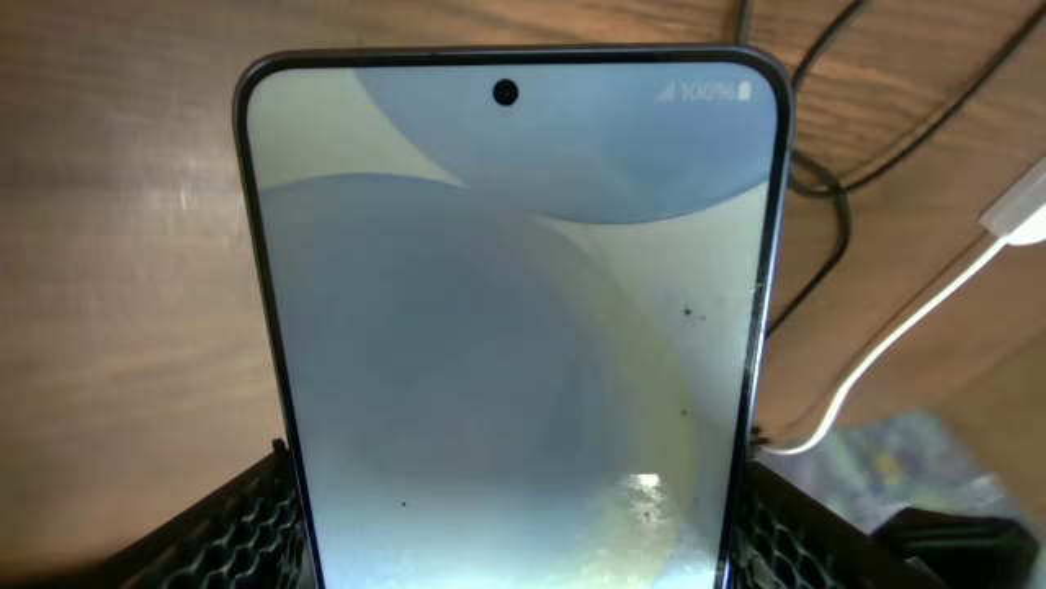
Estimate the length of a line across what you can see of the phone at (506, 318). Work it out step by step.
Actual size ≈ 7.5 cm
Edges: (268, 322), (763, 315)
Size in the image = √((763 − 268)² + (322 − 315)²) = 495 px
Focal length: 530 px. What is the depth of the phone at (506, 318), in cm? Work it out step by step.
Depth = focal length × actual size ÷ size in the image = 530 × 7.5 ÷ 495 = 8.0 cm
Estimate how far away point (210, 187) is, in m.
0.181
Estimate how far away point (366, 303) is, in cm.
7.9
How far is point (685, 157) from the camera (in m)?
0.072
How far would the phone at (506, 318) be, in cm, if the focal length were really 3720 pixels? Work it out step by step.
Depth = focal length × actual size ÷ size in the image = 3720 × 7.5 ÷ 495 = 56.4 cm
